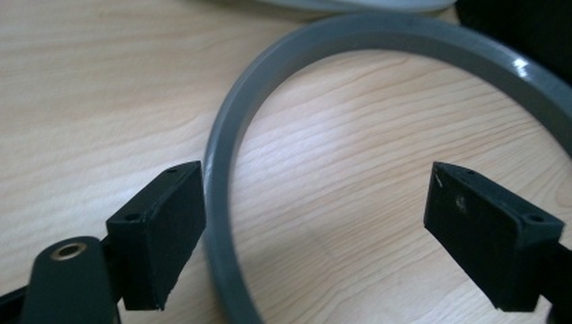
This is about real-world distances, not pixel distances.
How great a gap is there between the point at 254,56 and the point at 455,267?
171mm

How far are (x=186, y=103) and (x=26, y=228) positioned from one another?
0.313 ft

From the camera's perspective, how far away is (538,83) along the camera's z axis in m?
0.202

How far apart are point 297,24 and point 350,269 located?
16.7 cm

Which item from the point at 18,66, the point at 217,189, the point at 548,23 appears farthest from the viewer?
the point at 548,23

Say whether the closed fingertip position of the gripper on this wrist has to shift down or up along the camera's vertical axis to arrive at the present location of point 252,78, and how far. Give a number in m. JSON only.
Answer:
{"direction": "up", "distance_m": 0.055}

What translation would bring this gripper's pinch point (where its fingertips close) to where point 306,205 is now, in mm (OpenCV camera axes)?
(0, 16, 41)

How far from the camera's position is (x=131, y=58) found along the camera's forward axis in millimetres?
177

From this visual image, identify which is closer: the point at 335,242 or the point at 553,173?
the point at 335,242

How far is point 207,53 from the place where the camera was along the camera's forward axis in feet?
0.614

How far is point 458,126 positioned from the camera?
0.193m

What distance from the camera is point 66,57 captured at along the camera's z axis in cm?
17.0

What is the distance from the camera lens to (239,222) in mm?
145

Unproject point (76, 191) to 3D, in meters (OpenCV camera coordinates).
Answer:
(-0.101, 0.014, 0.139)

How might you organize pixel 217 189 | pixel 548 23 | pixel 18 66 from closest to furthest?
pixel 217 189 → pixel 18 66 → pixel 548 23

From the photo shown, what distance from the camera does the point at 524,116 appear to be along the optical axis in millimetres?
206

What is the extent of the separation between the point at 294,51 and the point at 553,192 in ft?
0.608

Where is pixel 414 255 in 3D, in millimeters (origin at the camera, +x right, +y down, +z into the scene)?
(67, 49, 151)

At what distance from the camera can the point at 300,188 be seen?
0.157 m

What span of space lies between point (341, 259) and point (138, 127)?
12.8cm

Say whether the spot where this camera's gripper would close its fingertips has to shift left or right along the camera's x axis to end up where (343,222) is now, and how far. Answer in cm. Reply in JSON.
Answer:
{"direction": "right", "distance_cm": 1.9}

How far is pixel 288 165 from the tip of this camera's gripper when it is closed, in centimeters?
5.1

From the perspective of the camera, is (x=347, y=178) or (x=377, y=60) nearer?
(x=347, y=178)

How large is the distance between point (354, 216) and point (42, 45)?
20.6cm

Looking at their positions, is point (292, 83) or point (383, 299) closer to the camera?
point (383, 299)

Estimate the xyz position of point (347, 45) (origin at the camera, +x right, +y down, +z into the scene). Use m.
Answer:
(0.043, -0.081, 0.203)

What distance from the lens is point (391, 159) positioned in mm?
174
